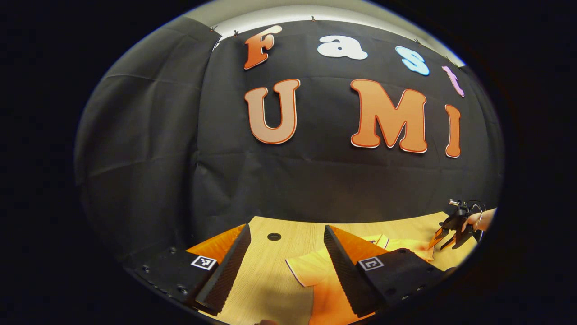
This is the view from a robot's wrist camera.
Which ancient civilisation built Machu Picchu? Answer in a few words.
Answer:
The Inca
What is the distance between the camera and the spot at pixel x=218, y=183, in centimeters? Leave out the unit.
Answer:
65.0
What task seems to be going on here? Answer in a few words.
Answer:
Handling cloth on a table
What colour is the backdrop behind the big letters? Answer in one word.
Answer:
Black
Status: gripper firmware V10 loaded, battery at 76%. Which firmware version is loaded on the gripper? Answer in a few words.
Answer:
V10
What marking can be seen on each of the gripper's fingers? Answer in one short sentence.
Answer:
Each finger has a small square black-and-white marker on it.
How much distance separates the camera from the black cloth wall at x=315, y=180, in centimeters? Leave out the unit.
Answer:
58.8
